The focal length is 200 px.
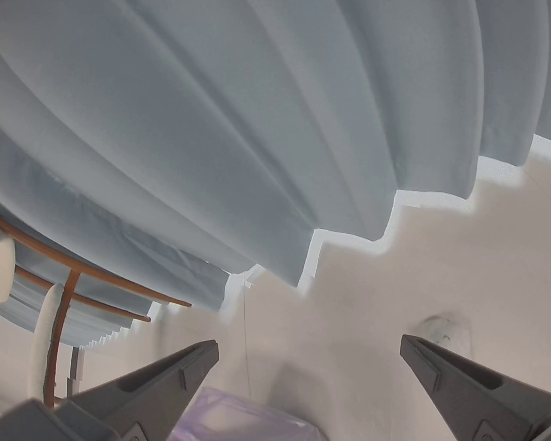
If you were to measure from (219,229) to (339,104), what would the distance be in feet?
0.725

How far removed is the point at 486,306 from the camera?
0.647ft

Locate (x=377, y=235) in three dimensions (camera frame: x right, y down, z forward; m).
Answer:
(0.207, 0.028, 0.371)

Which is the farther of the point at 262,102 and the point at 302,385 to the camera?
the point at 302,385

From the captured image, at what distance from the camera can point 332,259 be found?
434mm

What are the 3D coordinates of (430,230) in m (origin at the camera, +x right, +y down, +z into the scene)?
(0.311, 0.014, 0.329)

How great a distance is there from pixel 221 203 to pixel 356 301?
307mm

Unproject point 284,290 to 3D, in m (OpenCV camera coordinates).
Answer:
(0.019, 0.167, 0.463)

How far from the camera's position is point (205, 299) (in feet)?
1.549

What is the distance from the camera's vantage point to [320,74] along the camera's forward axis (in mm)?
178

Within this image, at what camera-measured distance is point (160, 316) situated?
2.431ft

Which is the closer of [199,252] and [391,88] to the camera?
[391,88]

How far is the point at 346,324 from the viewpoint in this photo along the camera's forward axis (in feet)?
1.117

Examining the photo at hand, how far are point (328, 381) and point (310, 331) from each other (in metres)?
0.108

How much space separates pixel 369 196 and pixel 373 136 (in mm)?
96

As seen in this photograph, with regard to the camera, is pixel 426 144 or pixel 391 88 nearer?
pixel 391 88

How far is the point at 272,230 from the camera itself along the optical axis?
1.187 feet

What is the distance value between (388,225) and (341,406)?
1.258ft

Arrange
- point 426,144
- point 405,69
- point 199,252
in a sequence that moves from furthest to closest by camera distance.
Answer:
1. point 199,252
2. point 426,144
3. point 405,69

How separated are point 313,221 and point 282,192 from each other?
111mm

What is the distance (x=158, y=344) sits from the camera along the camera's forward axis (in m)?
0.661

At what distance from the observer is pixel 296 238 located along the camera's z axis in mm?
417

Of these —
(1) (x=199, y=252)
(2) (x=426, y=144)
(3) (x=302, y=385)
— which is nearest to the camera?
(2) (x=426, y=144)
